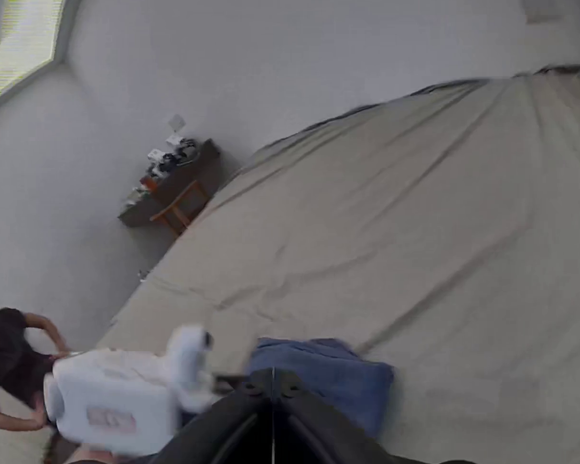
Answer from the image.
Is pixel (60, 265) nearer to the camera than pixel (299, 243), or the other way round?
Pixel (299, 243), by the look of it.
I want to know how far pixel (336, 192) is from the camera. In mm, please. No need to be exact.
The camera is 728 mm from pixel (336, 192).
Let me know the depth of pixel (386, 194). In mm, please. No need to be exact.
Its depth is about 598 mm.
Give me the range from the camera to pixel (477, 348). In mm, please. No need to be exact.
Pixel (477, 348) sits about 260 mm away.
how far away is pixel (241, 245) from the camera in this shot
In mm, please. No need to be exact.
Roughly 799 mm from the viewpoint.
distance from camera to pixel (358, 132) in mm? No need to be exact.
1002 mm.
